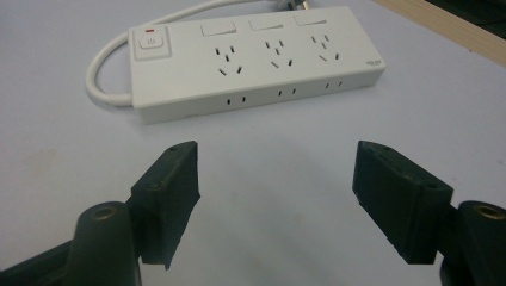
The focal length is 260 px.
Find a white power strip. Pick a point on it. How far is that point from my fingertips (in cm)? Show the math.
Where the fingertips would meet: at (272, 162), depth ~ 11.2 cm
White power strip: at (222, 64), depth ~ 21.4 cm
Ahead = object depth - fingertip depth = 21.4 - 11.2 = 10.2 cm
Right of the fingertips ~ -3.3 cm
Down from the fingertips ~ -7.3 cm
Distance = sqrt(ahead**2 + right**2 + down**2) = sqrt(10.2**2 + (-3.3)**2 + (-7.3)**2) = 13.0 cm
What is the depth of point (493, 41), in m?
0.29
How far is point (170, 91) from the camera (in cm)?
19.4
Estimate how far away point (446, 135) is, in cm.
22.7
